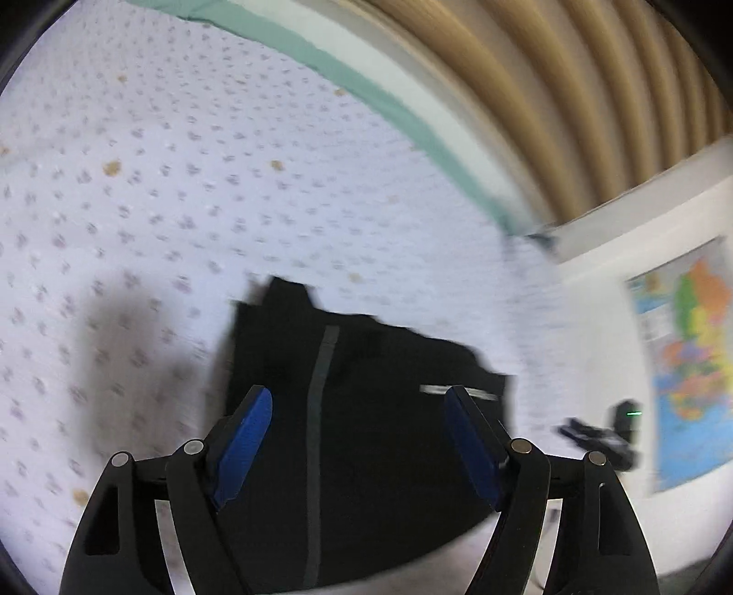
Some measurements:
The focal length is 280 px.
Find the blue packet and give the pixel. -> no blue packet in view
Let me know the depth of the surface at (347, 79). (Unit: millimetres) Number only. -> 486
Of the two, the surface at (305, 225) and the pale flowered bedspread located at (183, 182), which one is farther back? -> surface at (305, 225)
